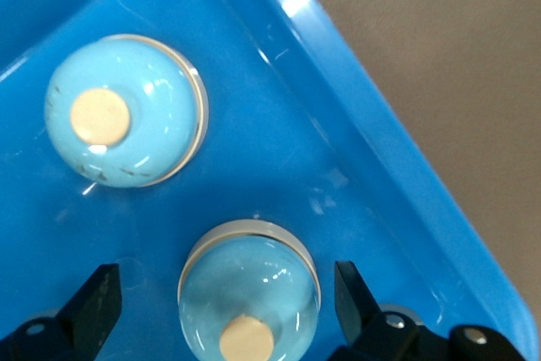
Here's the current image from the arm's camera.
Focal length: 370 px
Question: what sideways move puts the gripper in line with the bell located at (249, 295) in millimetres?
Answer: 10 millimeters to the right

